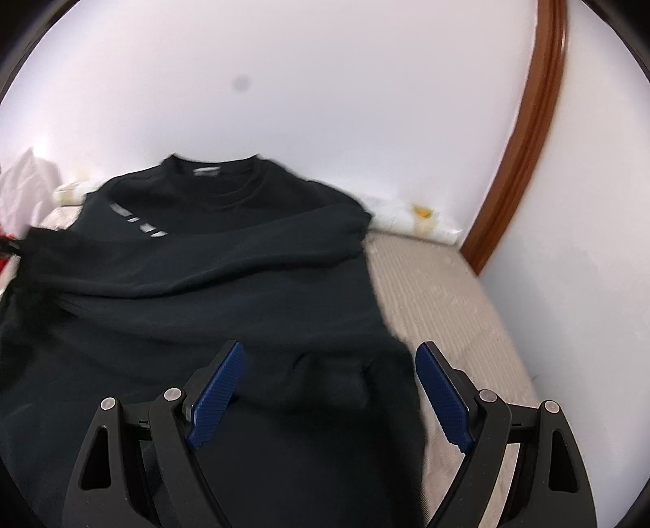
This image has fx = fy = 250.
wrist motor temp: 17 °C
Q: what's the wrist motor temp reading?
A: 17 °C
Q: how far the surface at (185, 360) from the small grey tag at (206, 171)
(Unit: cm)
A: 30.7cm
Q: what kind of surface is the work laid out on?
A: a beige ribbed fabric cover
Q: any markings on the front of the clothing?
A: Yes, there are a few short white dashes near the chest.
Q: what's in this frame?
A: A black long-sleeved top lies on a beige ribbed surface against a white wall, with two dark gripper fingers with blue pads in the foreground.
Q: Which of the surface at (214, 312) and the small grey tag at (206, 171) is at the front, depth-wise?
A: The surface at (214, 312)
